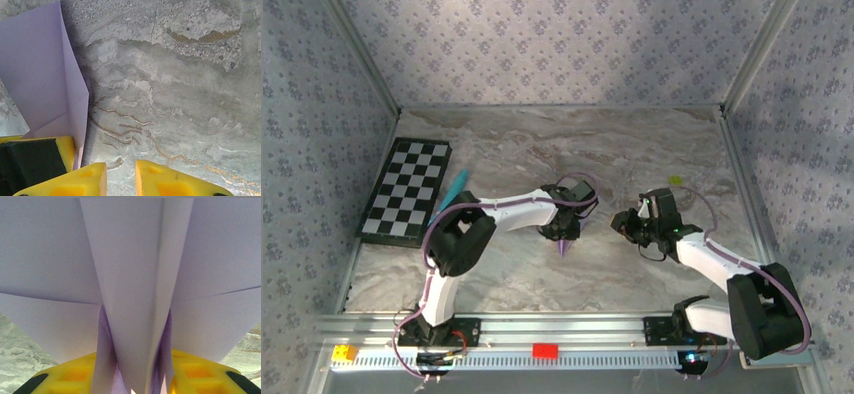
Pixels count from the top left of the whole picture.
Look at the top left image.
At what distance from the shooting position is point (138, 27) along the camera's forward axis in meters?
0.14

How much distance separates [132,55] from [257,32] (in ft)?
0.25

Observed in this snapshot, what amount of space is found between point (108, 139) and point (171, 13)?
0.11 meters

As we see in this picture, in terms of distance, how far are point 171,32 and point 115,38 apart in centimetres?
4.7

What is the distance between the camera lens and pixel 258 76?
0.333 ft

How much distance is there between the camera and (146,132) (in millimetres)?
152

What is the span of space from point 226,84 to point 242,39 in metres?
0.02

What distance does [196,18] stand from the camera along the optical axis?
0.381 ft

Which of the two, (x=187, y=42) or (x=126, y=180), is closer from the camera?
(x=187, y=42)

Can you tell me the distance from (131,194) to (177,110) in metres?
0.08

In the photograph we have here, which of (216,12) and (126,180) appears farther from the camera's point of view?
(126,180)

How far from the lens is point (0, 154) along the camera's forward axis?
0.15 metres

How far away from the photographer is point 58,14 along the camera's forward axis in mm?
198

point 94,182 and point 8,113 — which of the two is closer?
point 94,182

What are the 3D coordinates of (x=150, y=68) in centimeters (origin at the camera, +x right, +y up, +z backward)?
(1.3, 1.9, -14.1)

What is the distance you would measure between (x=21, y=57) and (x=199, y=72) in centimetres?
16.0

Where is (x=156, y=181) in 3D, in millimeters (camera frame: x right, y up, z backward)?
(9, -28, -73)

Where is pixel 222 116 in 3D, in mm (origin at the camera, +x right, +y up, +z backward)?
(48, -10, -115)

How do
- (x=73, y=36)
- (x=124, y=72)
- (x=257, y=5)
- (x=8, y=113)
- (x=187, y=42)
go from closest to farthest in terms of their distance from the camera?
(x=257, y=5) < (x=187, y=42) < (x=124, y=72) < (x=73, y=36) < (x=8, y=113)

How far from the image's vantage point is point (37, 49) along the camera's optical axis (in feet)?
0.65

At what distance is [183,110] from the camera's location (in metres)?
0.13

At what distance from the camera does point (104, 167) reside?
86 mm

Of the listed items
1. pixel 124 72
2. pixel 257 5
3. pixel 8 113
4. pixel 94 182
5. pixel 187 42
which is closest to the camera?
pixel 94 182
